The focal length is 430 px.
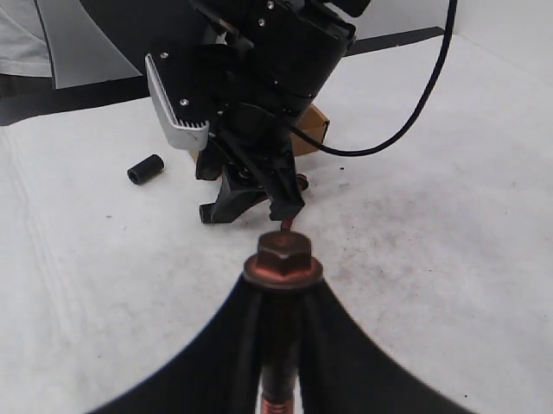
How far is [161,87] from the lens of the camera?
25.8cm

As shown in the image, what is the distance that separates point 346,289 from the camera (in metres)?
0.366

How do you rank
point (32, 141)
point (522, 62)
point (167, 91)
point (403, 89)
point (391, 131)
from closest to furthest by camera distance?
point (167, 91) < point (32, 141) < point (391, 131) < point (403, 89) < point (522, 62)

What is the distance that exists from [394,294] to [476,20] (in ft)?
2.177

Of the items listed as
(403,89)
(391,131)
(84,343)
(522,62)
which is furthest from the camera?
(522,62)

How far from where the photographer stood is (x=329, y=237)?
409mm

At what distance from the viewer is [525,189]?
1.648ft

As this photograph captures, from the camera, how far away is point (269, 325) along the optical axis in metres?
0.101

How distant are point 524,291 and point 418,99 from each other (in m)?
0.335

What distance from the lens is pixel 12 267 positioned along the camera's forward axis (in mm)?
346

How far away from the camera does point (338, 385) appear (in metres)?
0.066

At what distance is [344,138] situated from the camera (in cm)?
53.8

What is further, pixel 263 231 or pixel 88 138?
pixel 88 138

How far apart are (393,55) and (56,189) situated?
0.581m

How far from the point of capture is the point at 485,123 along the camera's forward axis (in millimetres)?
605

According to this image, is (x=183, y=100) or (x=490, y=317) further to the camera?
(x=490, y=317)

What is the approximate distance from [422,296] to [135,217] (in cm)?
26.9

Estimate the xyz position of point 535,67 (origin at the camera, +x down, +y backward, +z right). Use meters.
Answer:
(-0.209, -0.744, 0.445)

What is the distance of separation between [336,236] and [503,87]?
47.5 cm

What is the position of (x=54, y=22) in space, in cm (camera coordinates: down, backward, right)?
(-22.7, -58.8, -30.3)

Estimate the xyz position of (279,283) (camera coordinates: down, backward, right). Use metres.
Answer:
(0.022, -0.097, 0.001)

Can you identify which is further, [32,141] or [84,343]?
[32,141]

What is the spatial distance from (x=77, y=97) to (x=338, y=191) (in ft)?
1.129
